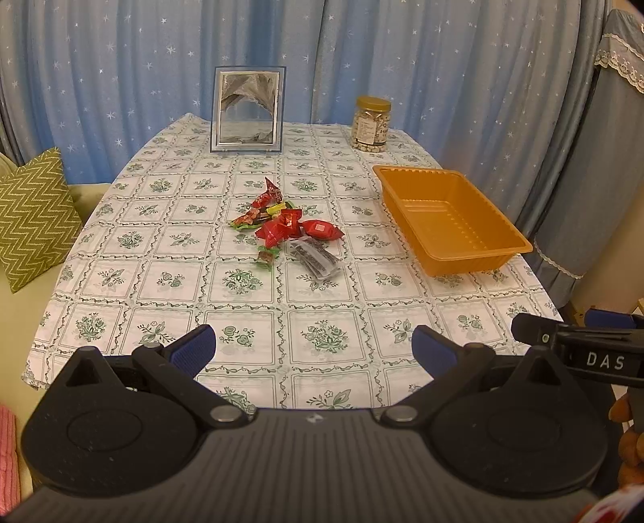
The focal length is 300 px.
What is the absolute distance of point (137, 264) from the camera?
0.389 m

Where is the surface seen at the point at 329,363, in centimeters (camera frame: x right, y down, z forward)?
(1.7, 11.7, 31.1)

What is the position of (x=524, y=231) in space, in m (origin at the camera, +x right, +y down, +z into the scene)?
(1.096, -0.116, 1.286)

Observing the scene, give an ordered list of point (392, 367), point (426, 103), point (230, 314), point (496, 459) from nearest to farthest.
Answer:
point (496, 459) → point (392, 367) → point (230, 314) → point (426, 103)

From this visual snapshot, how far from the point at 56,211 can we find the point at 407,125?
1.295 m

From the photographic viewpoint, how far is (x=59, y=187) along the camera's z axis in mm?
723

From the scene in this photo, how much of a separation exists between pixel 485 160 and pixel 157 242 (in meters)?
1.339

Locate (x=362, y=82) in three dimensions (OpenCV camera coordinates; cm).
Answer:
(16.7, -59.3, 91.2)

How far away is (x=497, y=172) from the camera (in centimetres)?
122.7

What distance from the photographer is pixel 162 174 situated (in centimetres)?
58.3

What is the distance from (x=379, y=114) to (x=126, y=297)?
0.695 metres

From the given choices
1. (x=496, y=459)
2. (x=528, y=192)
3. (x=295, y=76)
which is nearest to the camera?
(x=496, y=459)

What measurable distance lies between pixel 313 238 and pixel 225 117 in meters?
0.410

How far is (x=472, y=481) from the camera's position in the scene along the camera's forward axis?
0.036 meters

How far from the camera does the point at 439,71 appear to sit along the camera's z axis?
892mm

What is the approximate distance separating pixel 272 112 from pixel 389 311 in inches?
20.82

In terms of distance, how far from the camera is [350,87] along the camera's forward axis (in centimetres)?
92.6

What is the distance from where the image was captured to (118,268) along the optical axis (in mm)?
377

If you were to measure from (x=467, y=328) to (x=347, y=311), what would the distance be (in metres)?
0.166

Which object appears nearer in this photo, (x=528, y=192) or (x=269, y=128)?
(x=269, y=128)

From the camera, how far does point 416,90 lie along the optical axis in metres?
0.938

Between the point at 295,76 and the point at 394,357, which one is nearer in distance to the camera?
the point at 394,357

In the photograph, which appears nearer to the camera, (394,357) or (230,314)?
(394,357)
